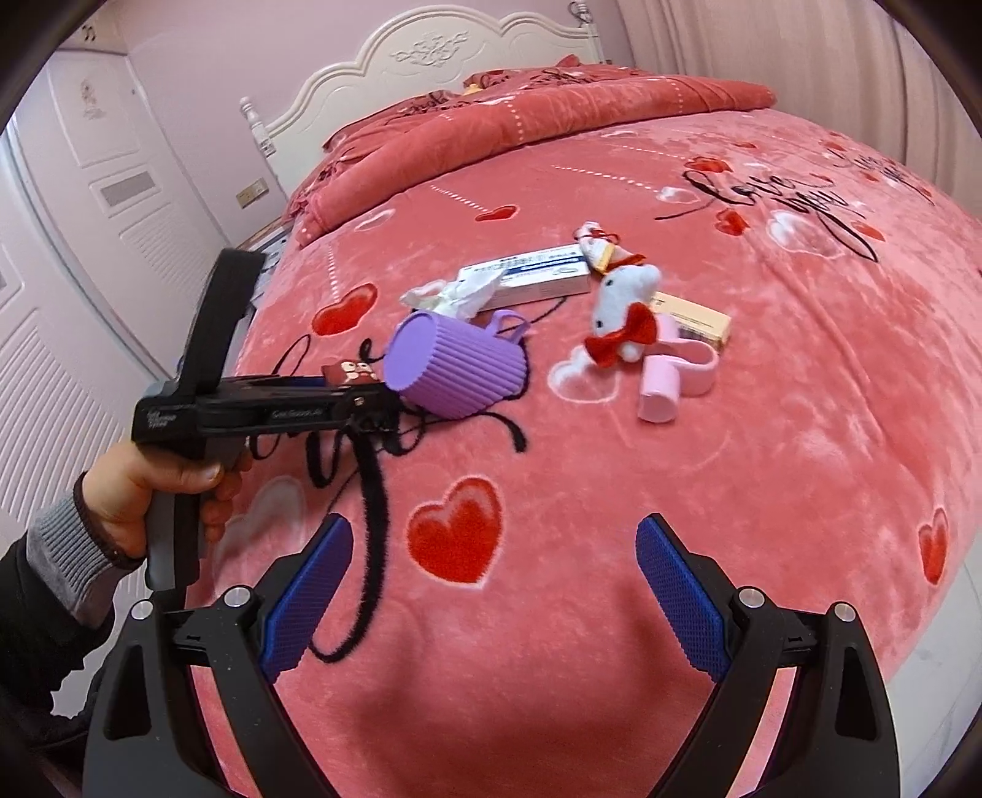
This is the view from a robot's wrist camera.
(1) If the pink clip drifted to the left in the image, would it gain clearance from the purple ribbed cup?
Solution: no
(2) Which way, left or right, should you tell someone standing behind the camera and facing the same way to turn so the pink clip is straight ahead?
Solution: right
